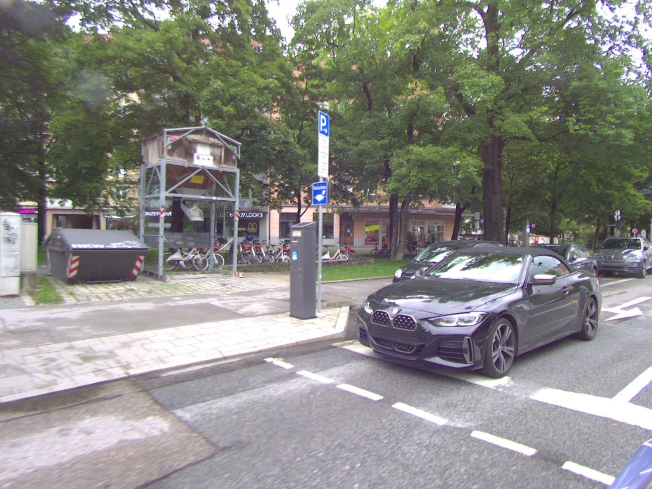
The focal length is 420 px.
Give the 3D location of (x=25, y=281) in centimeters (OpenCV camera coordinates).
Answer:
(-665, 79, 917)

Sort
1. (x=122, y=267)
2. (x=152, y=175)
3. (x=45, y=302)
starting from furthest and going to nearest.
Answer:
(x=152, y=175) → (x=122, y=267) → (x=45, y=302)

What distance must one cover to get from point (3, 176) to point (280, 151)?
59.5 ft

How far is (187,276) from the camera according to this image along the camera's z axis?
12.2 metres

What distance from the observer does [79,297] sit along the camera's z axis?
858 cm

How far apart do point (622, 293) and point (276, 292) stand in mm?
9934

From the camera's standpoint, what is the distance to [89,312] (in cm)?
728

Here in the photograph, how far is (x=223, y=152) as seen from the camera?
12821 millimetres

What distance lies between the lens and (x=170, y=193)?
11725mm

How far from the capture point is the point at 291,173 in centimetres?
1625

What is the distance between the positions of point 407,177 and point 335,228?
86.2 feet

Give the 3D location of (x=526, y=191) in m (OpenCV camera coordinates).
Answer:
(13.19, -3.37, 27.31)

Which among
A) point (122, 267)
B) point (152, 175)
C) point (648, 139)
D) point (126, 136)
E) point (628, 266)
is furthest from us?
point (648, 139)

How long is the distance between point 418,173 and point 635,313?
899cm

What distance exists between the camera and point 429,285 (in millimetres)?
5122

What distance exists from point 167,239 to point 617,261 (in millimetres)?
17896

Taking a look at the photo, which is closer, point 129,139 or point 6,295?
point 6,295

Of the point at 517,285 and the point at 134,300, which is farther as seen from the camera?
the point at 134,300

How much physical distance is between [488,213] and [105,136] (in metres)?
18.4

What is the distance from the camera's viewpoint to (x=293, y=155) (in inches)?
650

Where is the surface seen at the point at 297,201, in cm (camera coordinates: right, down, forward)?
(-293, -425, 4279)

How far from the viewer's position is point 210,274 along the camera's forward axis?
1324 centimetres

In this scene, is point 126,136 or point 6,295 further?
point 126,136
